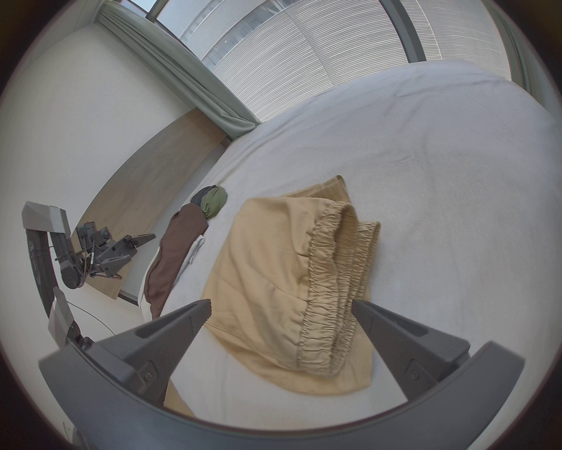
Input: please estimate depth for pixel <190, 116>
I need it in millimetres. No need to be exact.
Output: 971
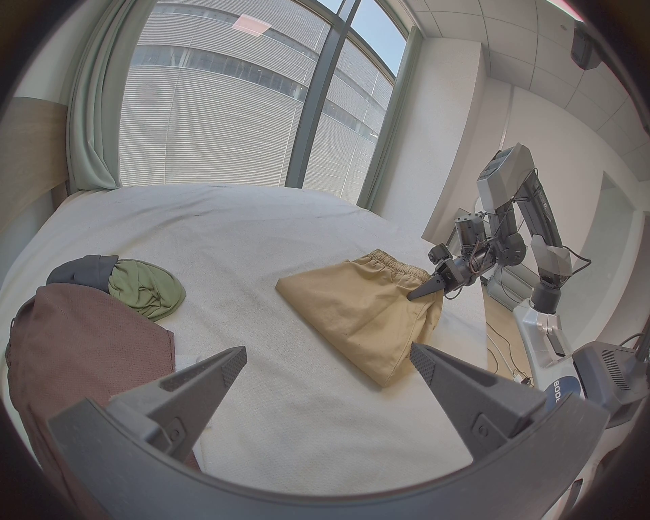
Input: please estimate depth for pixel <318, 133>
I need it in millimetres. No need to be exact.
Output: 1304
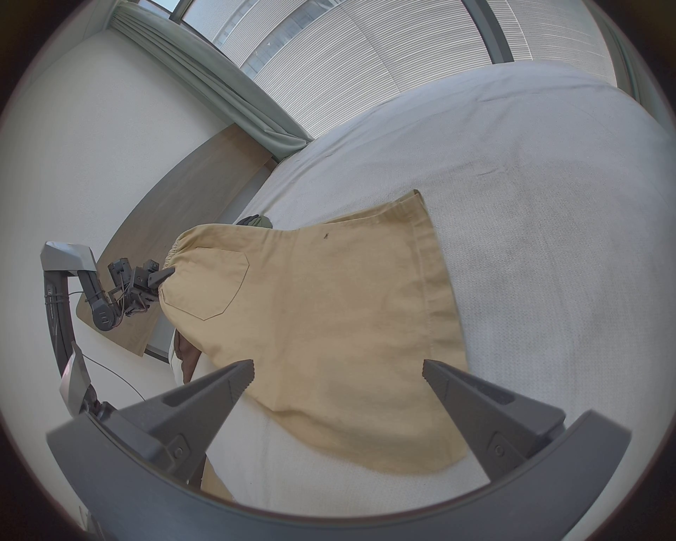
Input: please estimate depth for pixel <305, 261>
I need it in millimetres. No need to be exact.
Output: 250
